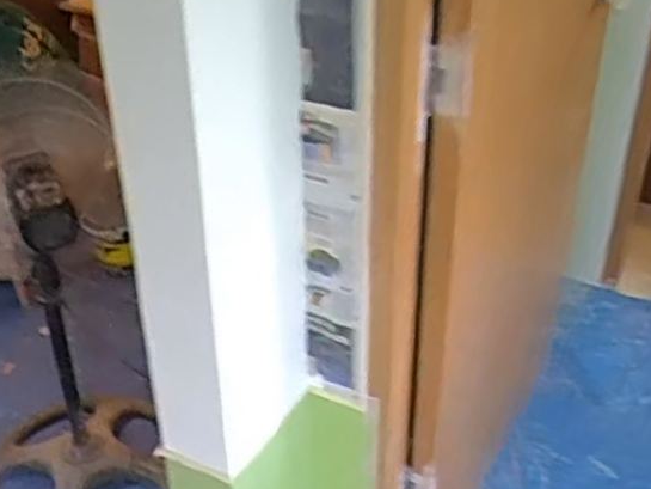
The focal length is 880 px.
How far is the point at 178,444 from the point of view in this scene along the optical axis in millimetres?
1309

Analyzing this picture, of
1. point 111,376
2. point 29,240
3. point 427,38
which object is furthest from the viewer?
point 111,376

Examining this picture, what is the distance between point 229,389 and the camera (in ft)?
4.66

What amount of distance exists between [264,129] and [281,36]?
5.20 inches

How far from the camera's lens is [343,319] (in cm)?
134.7

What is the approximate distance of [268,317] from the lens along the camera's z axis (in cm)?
135.4

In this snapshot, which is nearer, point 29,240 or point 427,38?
point 427,38

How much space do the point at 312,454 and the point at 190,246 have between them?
0.52m

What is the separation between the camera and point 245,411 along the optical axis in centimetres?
143.4

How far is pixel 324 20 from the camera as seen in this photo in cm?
108.4

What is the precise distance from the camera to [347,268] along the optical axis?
1.30 metres

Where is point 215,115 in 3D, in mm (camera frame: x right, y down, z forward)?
(-148, -173, 1187)

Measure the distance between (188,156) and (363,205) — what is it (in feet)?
1.01

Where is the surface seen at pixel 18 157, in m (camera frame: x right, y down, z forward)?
(-0.540, -0.154, 1.530)

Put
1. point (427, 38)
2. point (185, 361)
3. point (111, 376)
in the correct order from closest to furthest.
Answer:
point (427, 38), point (185, 361), point (111, 376)

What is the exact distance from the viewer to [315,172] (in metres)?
1.22

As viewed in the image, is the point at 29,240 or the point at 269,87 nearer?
the point at 269,87

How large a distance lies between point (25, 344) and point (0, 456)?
0.32m

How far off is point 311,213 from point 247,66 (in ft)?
0.75

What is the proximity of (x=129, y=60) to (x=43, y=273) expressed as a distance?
759mm

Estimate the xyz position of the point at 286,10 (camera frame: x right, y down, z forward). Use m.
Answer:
(-0.049, -0.283, 1.087)

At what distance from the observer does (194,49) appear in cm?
115.1
